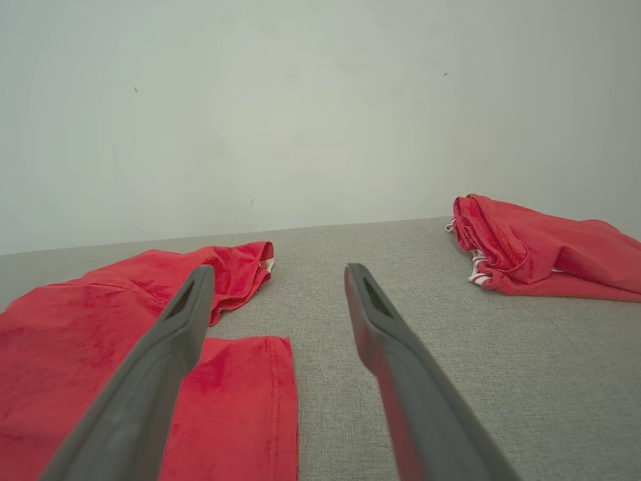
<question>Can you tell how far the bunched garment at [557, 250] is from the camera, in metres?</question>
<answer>0.320 meters</answer>
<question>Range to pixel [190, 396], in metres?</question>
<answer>0.228 meters</answer>
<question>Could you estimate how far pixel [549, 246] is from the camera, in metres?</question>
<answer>0.325 meters</answer>
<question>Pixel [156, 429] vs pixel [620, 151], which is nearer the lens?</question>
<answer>pixel [156, 429]</answer>
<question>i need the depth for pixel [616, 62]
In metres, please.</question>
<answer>0.602 meters</answer>
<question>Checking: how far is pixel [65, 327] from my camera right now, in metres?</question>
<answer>0.227 meters</answer>
